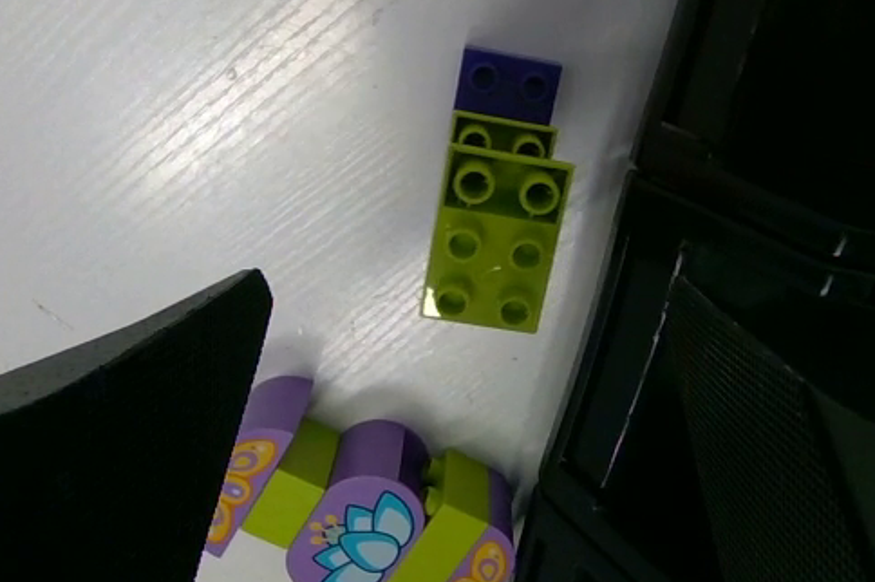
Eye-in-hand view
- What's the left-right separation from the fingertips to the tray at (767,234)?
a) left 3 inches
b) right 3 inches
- b
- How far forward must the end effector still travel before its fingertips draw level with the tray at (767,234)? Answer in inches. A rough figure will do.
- 1 inch
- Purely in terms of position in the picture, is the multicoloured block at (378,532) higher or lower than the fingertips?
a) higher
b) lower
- b
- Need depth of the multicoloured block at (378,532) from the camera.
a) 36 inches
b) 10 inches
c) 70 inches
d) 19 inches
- b
